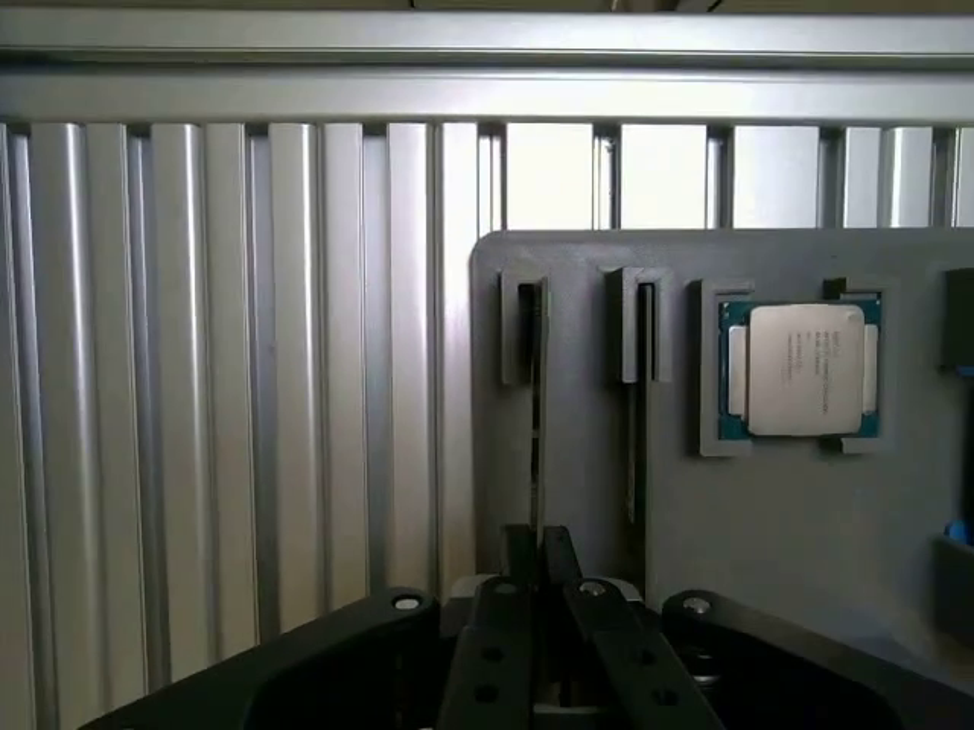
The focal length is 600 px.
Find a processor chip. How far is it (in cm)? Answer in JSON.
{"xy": [801, 367], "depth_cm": 18.9}
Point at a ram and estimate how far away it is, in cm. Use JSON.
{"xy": [534, 397], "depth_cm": 19.8}
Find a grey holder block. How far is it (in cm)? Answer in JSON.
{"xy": [792, 531], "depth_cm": 20.6}
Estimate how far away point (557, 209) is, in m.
0.21
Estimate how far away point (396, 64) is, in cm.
20.6
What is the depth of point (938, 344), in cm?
20.3
